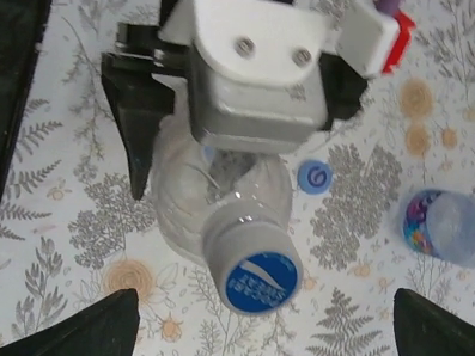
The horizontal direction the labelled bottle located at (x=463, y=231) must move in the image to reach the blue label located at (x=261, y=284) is left.
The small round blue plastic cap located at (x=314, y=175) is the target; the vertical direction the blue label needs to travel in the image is up.
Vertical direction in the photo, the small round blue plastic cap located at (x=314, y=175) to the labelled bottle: down.
